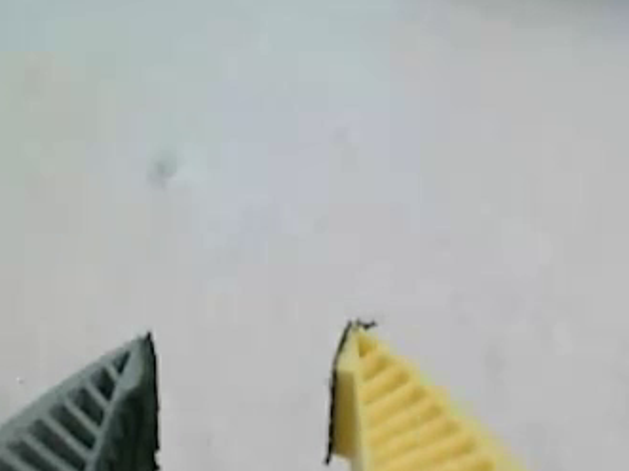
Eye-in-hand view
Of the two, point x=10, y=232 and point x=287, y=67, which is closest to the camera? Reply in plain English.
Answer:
Pretty sure it's point x=10, y=232.
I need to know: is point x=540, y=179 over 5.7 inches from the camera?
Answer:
yes
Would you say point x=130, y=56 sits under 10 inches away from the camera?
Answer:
no
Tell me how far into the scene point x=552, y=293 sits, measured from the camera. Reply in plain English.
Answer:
12.1 inches.
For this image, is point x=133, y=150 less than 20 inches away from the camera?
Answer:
yes
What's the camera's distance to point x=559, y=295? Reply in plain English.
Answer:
About 12.1 inches from the camera.
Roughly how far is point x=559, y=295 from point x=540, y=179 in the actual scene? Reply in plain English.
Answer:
Just about 2.3 inches.
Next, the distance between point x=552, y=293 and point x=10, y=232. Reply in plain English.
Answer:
7.7 inches
